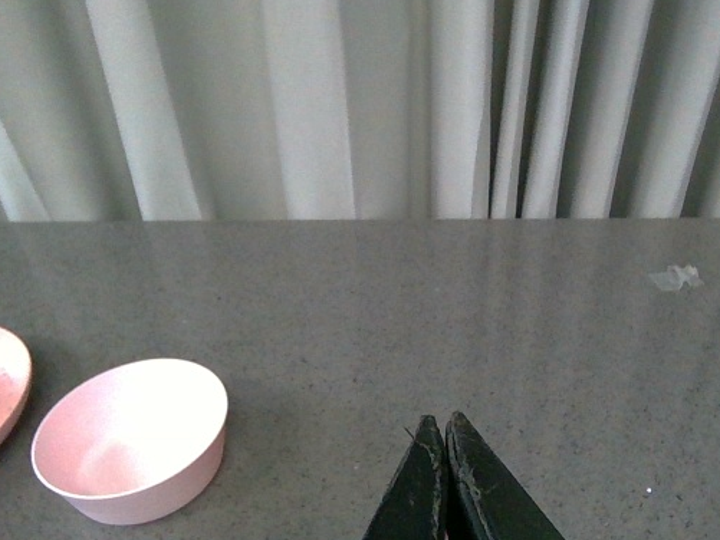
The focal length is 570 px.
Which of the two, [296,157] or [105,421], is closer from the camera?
[105,421]

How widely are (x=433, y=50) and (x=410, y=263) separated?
0.736 ft

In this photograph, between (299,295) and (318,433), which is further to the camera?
(299,295)

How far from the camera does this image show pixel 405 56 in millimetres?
617

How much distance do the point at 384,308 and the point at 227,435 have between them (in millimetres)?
194

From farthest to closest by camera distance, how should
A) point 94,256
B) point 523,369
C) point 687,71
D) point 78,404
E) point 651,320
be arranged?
point 94,256, point 687,71, point 651,320, point 523,369, point 78,404

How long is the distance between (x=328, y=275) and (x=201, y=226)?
203 millimetres

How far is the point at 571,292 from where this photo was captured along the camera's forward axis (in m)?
0.550

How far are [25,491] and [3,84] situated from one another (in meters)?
0.463

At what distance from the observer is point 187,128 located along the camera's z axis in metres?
0.674

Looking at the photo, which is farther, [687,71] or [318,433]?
[687,71]

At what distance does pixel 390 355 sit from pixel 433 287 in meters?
0.115

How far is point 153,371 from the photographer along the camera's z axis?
0.415m

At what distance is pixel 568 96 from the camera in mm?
600

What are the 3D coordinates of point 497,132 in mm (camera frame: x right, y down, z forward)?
(156, -155, 646)

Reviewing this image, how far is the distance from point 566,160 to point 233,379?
0.452 metres

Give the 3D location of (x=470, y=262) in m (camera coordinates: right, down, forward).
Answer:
(0.119, -0.008, 0.610)

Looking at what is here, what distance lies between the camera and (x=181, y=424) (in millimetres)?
410

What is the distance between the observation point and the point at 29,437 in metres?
0.415

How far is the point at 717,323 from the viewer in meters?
0.496

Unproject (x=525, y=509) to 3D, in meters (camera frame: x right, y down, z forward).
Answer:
(0.022, 0.032, 0.072)

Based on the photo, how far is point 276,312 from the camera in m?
0.540

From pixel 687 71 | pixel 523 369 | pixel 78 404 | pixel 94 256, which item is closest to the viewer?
pixel 78 404
